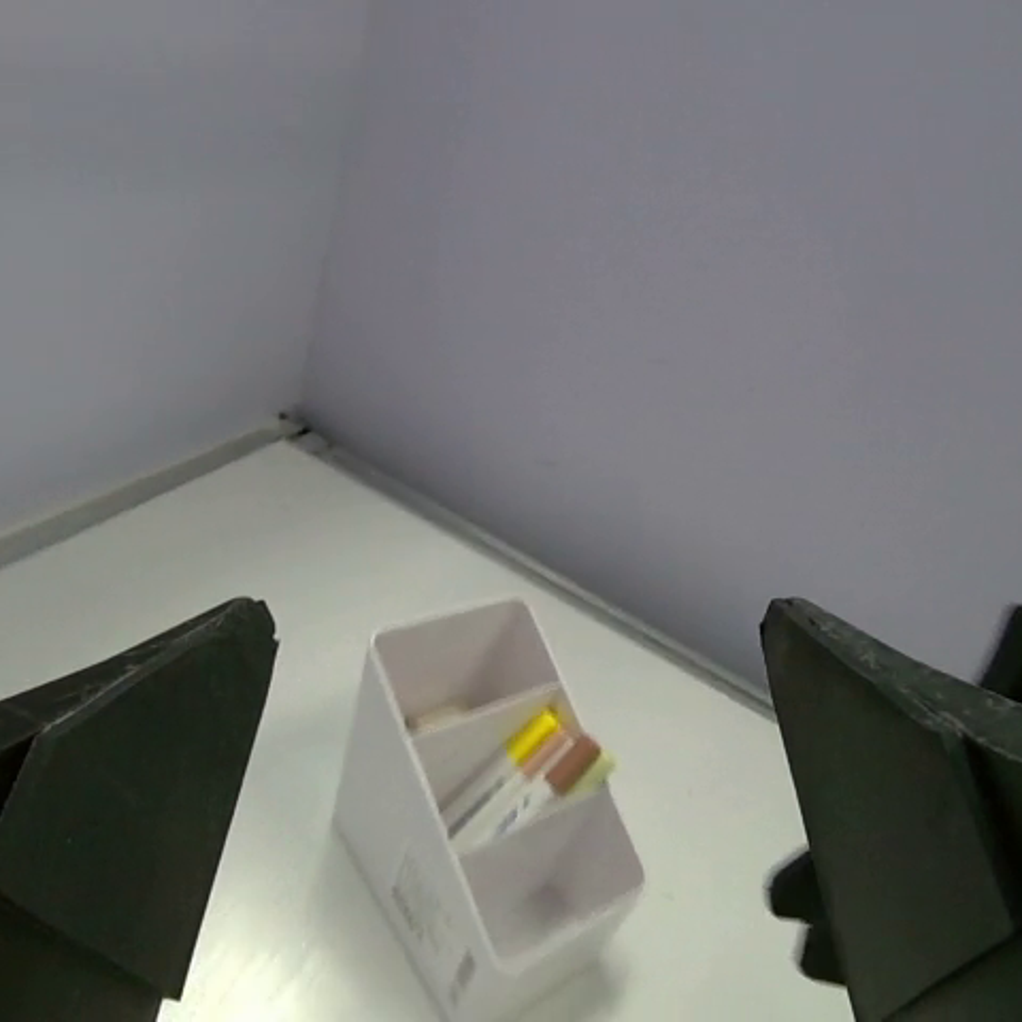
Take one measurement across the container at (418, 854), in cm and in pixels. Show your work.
Physical size: about 18.5 cm
Opposite edges: (390, 630), (561, 980)
Size in the image = sqrt((561 - 390)^2 + (980 - 630)^2) = 390 px
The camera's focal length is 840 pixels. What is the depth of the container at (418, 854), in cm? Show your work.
Distance = focal length * physical size / size in the image = 840 * 18.5 / 390 = 39.8 cm
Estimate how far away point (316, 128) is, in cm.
64.7
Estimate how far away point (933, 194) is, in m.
0.52
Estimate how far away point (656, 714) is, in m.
0.61
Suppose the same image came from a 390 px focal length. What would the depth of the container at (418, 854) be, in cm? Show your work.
Distance = focal length * physical size / size in the image = 390 * 18.5 / 390 = 18.5 cm
